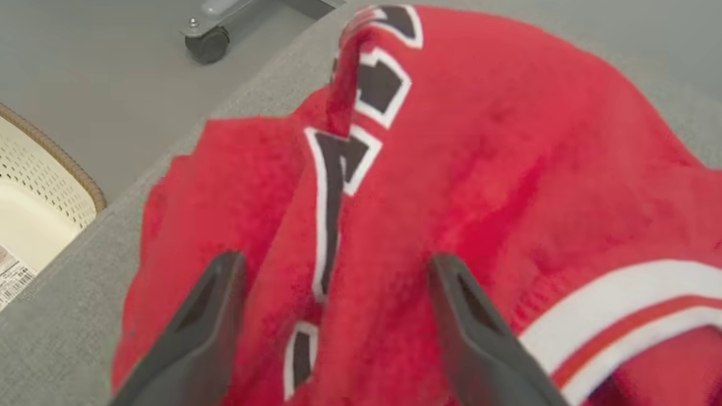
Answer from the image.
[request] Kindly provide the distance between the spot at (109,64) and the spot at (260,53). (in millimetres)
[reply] 229 mm
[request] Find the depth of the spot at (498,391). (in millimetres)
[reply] 70 mm
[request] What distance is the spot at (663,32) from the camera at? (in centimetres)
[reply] 54.4 cm
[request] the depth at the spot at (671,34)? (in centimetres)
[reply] 54.1 cm
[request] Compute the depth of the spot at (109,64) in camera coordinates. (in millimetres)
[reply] 741 mm
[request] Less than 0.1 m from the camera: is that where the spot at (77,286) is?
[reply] no
